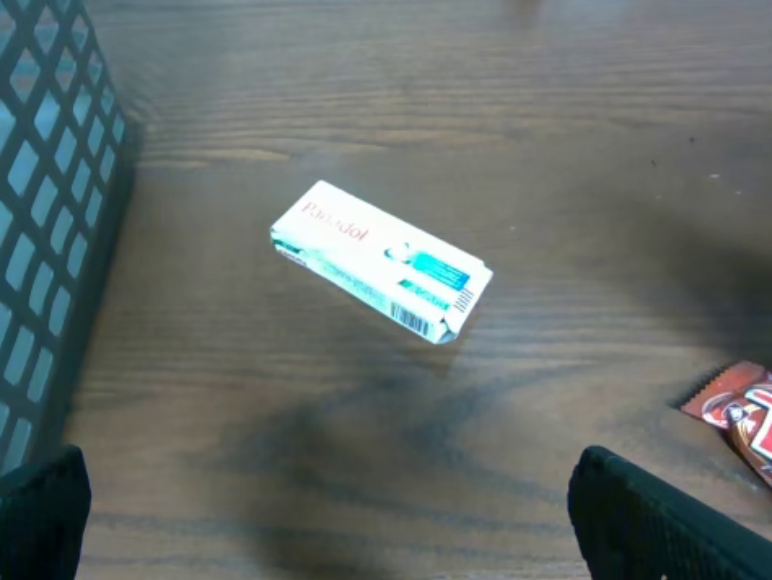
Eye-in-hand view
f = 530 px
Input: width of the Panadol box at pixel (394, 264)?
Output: approx. 2.1 in
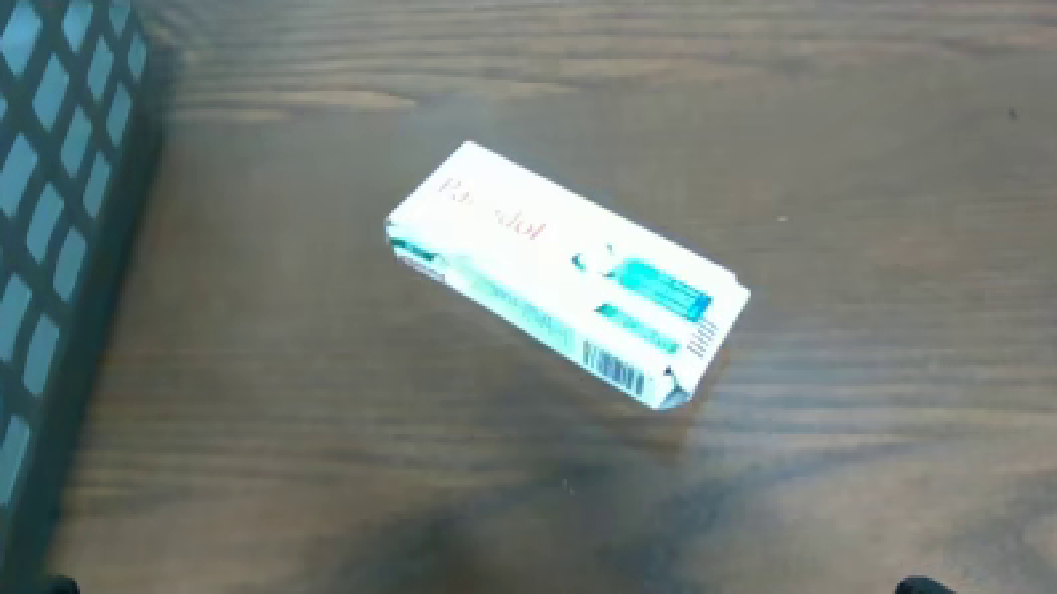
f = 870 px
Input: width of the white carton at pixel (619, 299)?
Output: approx. 2.1 in
